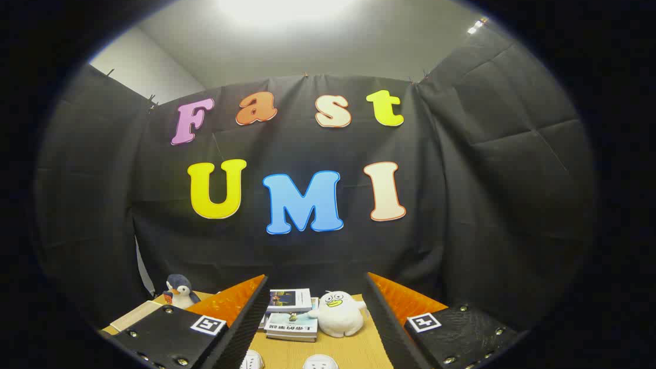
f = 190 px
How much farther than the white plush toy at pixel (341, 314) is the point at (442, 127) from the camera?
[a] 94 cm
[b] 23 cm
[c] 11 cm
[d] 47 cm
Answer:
d
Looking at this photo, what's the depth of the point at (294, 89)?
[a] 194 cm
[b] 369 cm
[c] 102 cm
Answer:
c
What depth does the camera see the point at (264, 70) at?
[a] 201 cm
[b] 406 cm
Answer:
a
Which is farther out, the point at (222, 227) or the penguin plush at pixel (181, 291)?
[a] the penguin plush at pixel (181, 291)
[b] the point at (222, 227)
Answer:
b
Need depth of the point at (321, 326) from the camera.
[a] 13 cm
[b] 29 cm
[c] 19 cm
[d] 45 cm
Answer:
d
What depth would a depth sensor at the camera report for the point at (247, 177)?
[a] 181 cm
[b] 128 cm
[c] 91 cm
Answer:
c
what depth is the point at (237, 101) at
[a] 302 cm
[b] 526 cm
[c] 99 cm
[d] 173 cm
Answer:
c
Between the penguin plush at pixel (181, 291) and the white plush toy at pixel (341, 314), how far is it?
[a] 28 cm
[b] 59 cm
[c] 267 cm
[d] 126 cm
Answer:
b
